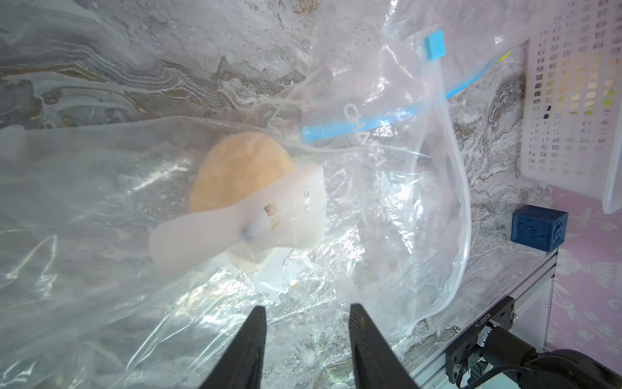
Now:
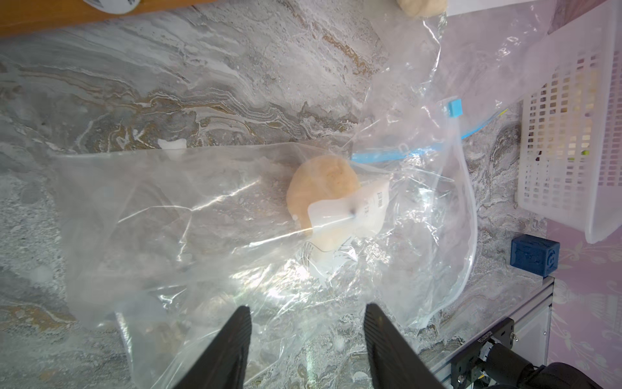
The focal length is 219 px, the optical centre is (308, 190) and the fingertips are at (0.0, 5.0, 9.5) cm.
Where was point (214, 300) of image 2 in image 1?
[123, 340]
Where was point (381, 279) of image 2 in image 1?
[356, 279]
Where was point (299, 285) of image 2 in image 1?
[244, 303]
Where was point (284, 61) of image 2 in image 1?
out of view
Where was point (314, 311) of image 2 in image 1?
[271, 329]
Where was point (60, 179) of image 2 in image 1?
out of view
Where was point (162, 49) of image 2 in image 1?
out of view
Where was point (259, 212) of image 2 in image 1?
[171, 219]
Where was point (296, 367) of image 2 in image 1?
out of view
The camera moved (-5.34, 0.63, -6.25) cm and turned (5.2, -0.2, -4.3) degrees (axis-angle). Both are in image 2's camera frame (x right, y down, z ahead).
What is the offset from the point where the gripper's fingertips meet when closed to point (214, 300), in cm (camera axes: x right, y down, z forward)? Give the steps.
Match in image 1: (123, 340)
Lens distortion: small
With the camera's turn undone = (123, 340) rotated by (-5.2, 0.2, 4.3) degrees = (100, 355)
Disparity in x = 100 - 214 = -114 px
Pixels from centre = 100 - 308 = -208 px
Depth = (focal length * move right - pixels from centre * move ahead) / disparity = (219 * (-5.34) - (-208) * (-6.25)) / (-114) = (-1169.46 - 1300) / (-114) = -2469.46 / (-114) = 21.7 cm
Right of the camera ≈ -9.3 cm
Down from the camera ≈ 10.2 cm
From the fingertips = (right, down, depth) - fingertips = (-9.3, 10.2, 21.7) - (0.0, 5.0, 9.5) = (-9.3, 5.2, 12.2) cm
Would closing now pinch that exact spot? no
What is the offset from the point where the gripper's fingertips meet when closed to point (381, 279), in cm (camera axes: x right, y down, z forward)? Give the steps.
Match in image 1: (356, 279)
Lens distortion: small
With the camera's turn undone = (356, 279) rotated by (-5.2, 0.2, 4.3) degrees = (351, 307)
Disparity in x = 351 - 381 = -30 px
Pixels from centre = 351 - 308 = 43 px
Depth = (focal length * move right - pixels from centre * move ahead) / disparity = (219 * (-5.34) - 43 * (-6.25)) / (-30) = (-1169.46 - (-268.75)) / (-30) = -900.71 / (-30) = 30.0 cm
Right of the camera ≈ 10.0 cm
Down from the camera ≈ 11.4 cm
From the fingertips = (right, down, depth) - fingertips = (10.0, 11.4, 30.0) - (0.0, 5.0, 9.5) = (10.0, 6.4, 20.5) cm
Would closing now pinch that exact spot? no
